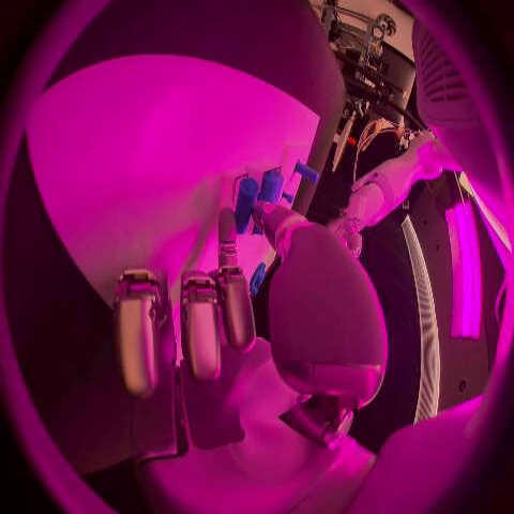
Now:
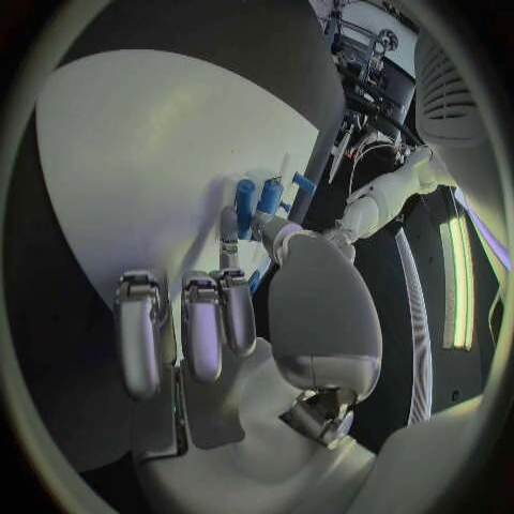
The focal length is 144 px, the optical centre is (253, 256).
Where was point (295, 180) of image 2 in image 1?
[297, 169]
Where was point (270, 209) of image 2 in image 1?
[272, 200]
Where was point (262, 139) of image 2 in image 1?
[261, 131]
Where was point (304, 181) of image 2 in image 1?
[307, 170]
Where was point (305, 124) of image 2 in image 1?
[306, 113]
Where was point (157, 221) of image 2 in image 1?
[157, 223]
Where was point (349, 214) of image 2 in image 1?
[354, 202]
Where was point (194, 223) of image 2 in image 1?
[194, 221]
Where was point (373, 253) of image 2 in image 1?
[380, 241]
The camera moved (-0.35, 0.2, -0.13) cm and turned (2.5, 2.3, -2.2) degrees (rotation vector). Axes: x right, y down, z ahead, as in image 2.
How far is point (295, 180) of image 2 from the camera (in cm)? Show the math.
Match in image 1: (297, 169)
Lens distortion: too large to triangulate
Depth ≈ 24.2 cm
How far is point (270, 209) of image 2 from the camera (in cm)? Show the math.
Match in image 1: (272, 200)
Lens distortion: too large to triangulate
Depth ≈ 15.5 cm
